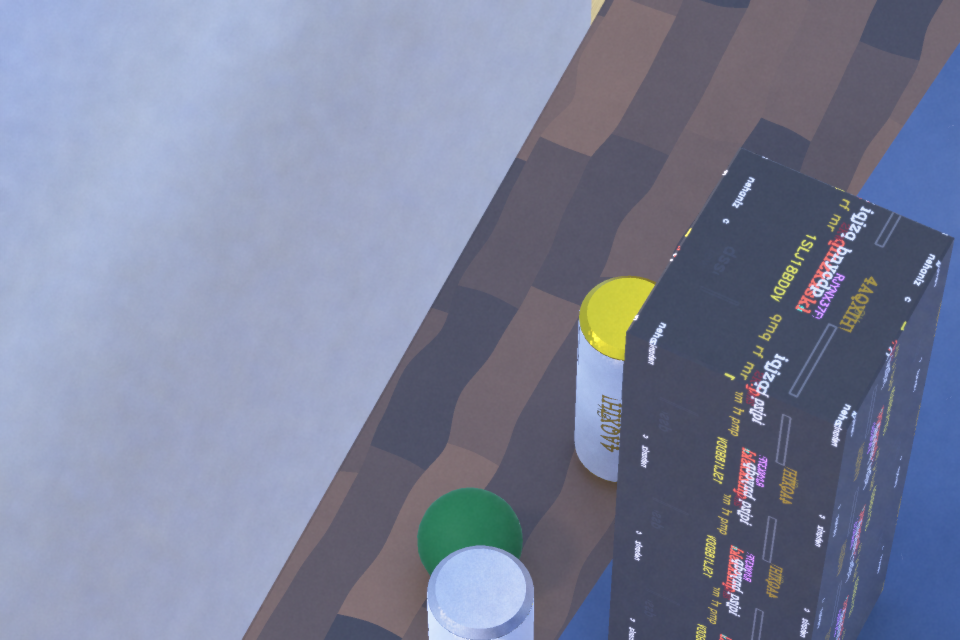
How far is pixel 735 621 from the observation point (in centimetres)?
98.2

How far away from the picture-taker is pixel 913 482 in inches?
43.03

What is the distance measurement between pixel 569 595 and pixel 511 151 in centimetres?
104.7

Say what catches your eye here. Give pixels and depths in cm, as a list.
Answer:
- box (772, 413): 87.9 cm

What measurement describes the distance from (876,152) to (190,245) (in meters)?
0.455

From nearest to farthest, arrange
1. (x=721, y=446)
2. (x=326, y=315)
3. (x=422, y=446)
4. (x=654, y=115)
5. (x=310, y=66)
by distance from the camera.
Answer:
(x=721, y=446), (x=422, y=446), (x=654, y=115), (x=310, y=66), (x=326, y=315)

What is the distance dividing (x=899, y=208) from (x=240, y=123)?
3.281 feet

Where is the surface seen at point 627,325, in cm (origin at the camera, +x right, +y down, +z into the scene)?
(7.7, 0.3, 170.3)

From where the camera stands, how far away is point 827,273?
2.932 ft

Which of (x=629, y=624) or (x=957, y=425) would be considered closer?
(x=629, y=624)

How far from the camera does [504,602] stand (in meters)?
1.614

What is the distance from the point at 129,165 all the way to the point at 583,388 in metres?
0.355

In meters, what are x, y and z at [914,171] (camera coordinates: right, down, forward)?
(0.154, -0.053, 1.163)

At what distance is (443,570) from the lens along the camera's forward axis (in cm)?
162.4

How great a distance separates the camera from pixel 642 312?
88.7cm

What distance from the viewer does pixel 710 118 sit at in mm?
1943

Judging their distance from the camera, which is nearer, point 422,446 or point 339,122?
point 422,446

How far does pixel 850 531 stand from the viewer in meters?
0.949
